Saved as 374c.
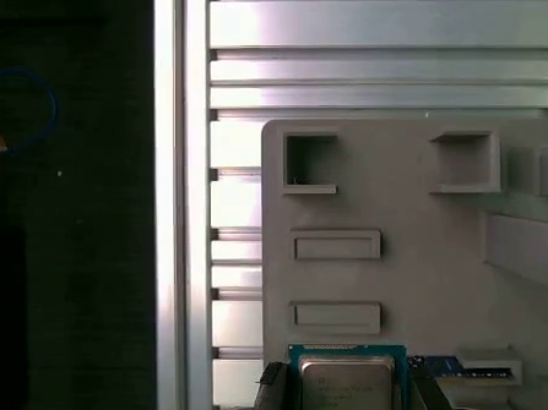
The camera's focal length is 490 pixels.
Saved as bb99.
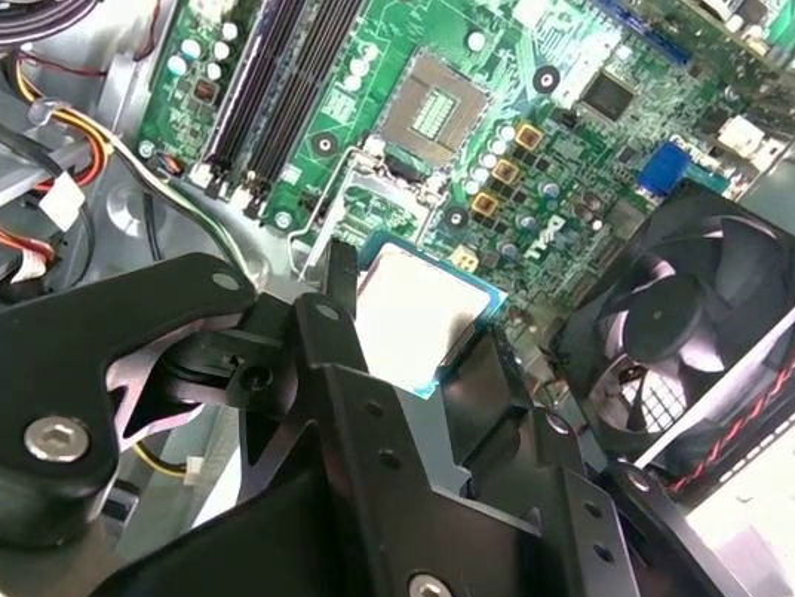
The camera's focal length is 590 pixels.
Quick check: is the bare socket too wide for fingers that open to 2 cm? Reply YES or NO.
YES
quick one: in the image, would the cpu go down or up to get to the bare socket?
Up
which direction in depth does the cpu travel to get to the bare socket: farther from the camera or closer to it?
Farther
